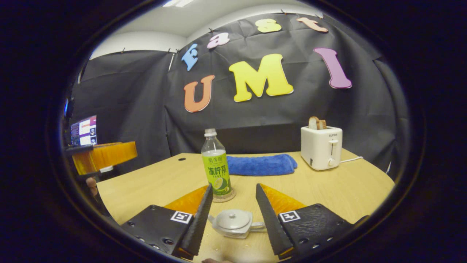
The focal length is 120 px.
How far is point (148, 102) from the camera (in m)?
0.80
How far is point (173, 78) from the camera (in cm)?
93.2
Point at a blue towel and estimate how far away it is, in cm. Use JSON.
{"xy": [278, 164], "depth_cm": 44.4}
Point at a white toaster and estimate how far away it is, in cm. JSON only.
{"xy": [321, 141], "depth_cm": 30.8}
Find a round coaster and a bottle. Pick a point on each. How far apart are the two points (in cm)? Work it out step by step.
Round coaster: at (216, 200), depth ≈ 27.4 cm
Bottle: at (213, 151), depth ≈ 27.0 cm
Difference across the image ≈ 16.3 cm
Depth difference = 27.4 − 27.0 = 0.4 cm
Straight-line distance = √(difference across the image² + depth difference²) = √(16.3² + 0.4²) = 16.3 cm
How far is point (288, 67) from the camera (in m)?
0.50
